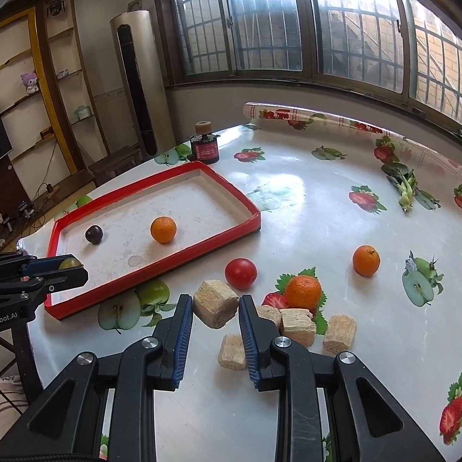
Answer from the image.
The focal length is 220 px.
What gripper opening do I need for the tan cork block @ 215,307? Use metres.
Looks like 0.025 meters.
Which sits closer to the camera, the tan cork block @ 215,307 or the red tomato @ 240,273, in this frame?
The tan cork block is closer to the camera.
